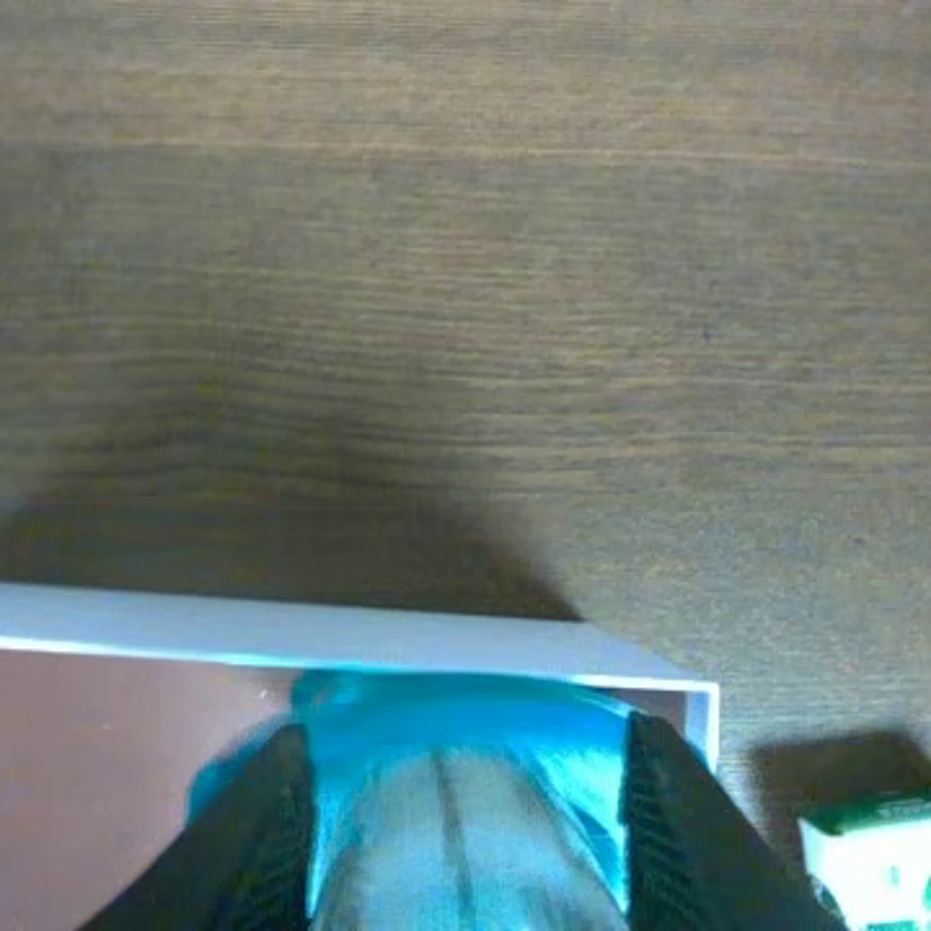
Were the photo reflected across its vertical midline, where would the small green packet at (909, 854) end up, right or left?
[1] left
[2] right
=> [1]
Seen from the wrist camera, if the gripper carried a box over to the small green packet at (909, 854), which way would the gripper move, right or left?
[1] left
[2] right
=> [2]
